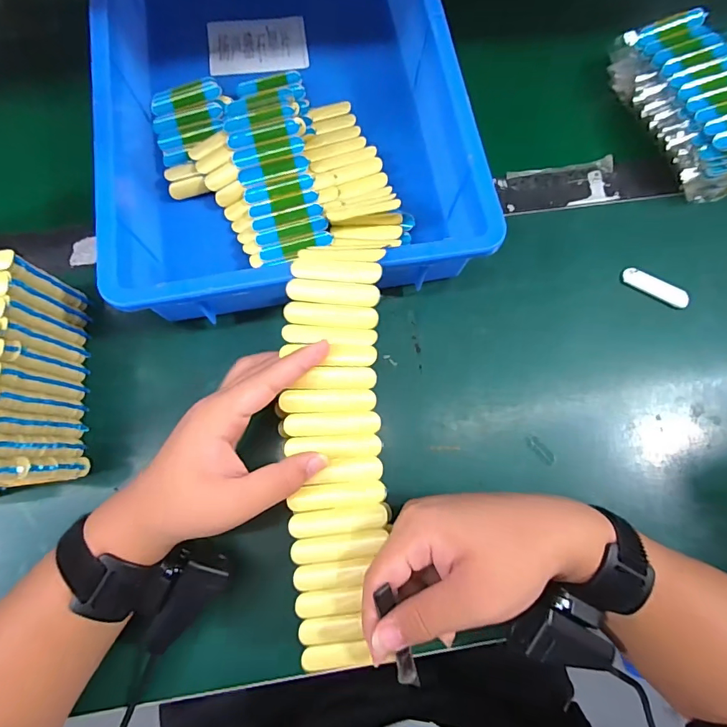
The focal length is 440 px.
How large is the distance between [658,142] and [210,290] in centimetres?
42.1

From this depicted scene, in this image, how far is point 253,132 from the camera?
37.9cm

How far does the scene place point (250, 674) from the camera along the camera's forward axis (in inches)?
12.67

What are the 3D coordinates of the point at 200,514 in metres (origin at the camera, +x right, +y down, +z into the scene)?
(-0.096, 0.089, 0.259)

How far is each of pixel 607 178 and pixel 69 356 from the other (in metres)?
0.507

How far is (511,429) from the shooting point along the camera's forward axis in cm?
36.2

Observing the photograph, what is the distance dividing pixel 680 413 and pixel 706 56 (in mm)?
326

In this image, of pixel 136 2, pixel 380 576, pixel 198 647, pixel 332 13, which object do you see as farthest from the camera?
pixel 332 13

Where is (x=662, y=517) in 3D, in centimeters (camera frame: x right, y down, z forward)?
(24.7, 12.7, 36.2)

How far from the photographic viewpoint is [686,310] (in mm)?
392

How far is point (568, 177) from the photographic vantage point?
42.2 centimetres

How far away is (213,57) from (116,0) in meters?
0.088

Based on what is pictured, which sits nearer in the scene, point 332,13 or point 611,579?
point 611,579

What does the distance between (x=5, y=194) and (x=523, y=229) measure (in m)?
1.128

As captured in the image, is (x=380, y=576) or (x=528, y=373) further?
(x=528, y=373)

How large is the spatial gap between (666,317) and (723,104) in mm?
194

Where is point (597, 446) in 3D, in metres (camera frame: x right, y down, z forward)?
(0.196, 0.070, 0.367)

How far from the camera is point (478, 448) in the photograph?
14.22 inches

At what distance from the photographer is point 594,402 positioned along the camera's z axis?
1.227 ft

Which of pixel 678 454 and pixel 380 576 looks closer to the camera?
pixel 380 576

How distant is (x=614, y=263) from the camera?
402 millimetres

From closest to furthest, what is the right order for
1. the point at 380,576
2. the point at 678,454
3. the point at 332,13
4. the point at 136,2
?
the point at 380,576
the point at 678,454
the point at 136,2
the point at 332,13

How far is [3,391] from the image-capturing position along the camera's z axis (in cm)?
28.3
